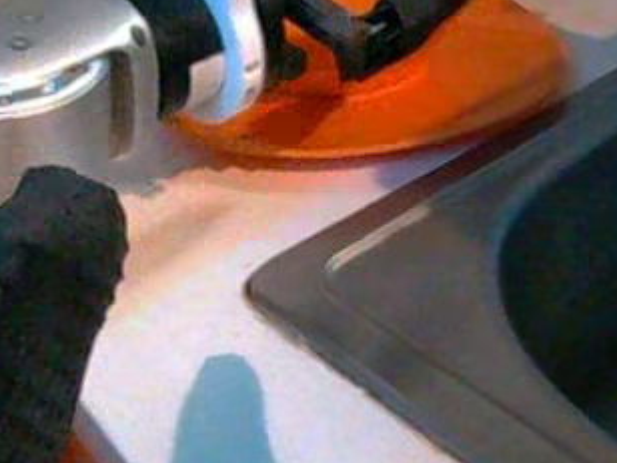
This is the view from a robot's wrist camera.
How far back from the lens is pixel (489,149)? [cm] 35.7 centimetres
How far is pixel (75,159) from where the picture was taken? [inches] 9.0 inches
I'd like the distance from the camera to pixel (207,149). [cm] 40.6 centimetres
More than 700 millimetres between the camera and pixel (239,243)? no
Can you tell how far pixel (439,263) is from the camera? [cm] 29.8 centimetres
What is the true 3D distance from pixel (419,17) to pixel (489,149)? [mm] 86 millimetres
